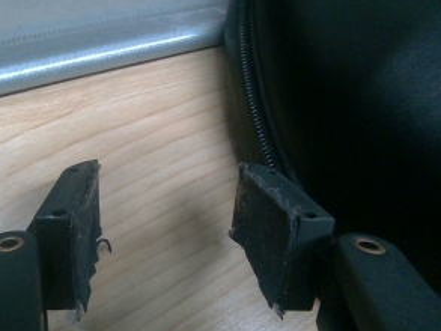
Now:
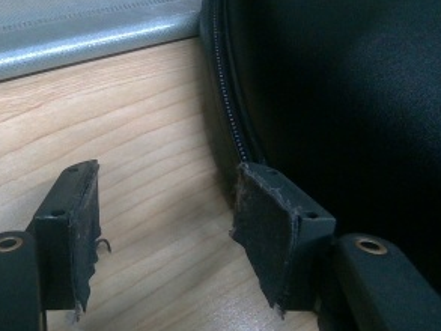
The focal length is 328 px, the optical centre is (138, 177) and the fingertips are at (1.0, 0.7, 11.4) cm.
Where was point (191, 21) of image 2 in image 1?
[217, 30]
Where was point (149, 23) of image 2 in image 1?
[176, 32]
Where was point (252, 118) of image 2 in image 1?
[279, 128]
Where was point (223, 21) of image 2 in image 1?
[250, 33]
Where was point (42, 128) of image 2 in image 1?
[73, 135]
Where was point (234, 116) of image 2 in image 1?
[262, 128]
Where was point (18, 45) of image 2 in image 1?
[50, 54]
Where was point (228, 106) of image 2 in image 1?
[256, 117]
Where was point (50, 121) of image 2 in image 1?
[80, 128]
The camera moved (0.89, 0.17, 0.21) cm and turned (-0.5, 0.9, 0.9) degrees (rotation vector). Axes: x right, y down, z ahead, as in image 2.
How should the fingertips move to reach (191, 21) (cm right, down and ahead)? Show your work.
Same point in image 1: (217, 30)
Lens distortion: small
Without the rotation = (217, 30) rotated by (0.5, -0.9, -0.9) degrees = (210, 26)
Parallax in x = 210 - 191 = 19 px
Pixels from centre = 210 - 138 = 72 px
Depth = (focal length * move right - pixels from centre * move ahead) / parallax = (328 * 0.89 - 72 * 0.21) / 19 = (291.92 - 15.12) / 19 = 276.8 / 19 = 14.6 cm
Right of the camera = (x - centre x) * depth / focal length = (191 - 138) * 14.6 / 328 = 2.4 cm
Down from the camera = (y - centre y) * depth / focal length = (21 - 177) * 14.6 / 328 = -6.9 cm
Offset = (right, down, depth) - fingertips = (2.4, -6.9, 14.6) - (1.0, 0.7, 11.4) = (1.4, -7.6, 3.2) cm
Between the fingers? no
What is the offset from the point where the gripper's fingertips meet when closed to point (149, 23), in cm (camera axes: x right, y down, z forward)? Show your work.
Same point in image 1: (176, 32)
Lens distortion: small
Without the rotation = (176, 32) rotated by (0.5, -0.9, -0.9) degrees = (169, 28)
Parallax in x = 169 - 149 = 20 px
Pixels from centre = 169 - 138 = 31 px
Depth = (focal length * move right - pixels from centre * move ahead) / parallax = (328 * 0.89 - 31 * 0.21) / 20 = (291.92 - 6.51) / 20 = 285.41 / 20 = 14.3 cm
Right of the camera = (x - centre x) * depth / focal length = (149 - 138) * 14.3 / 328 = 0.5 cm
Down from the camera = (y - centre y) * depth / focal length = (23 - 177) * 14.3 / 328 = -6.7 cm
Offset = (right, down, depth) - fingertips = (0.5, -6.7, 14.3) - (1.0, 0.7, 11.4) = (-0.5, -7.4, 2.9) cm
Between the fingers? no
